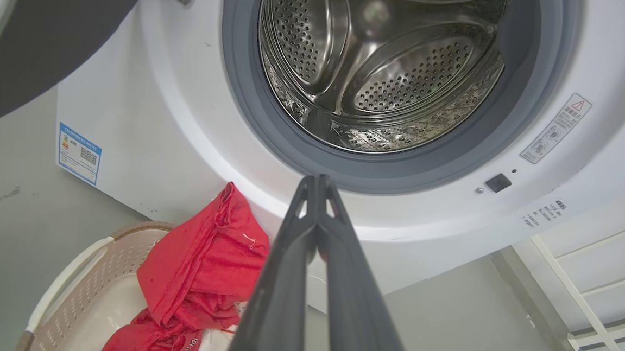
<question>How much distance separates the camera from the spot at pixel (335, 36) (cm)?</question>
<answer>The depth is 59.5 centimetres.</answer>
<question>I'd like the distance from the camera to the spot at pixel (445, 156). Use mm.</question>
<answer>Approximately 332 millimetres.</answer>
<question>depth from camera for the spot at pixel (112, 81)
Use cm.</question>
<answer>Approximately 31.7 centimetres.</answer>
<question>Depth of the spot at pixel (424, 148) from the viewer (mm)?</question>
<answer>373 millimetres from the camera.</answer>
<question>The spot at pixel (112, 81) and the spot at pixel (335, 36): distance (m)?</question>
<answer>0.452 metres</answer>
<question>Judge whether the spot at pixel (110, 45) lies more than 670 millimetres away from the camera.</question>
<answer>No</answer>
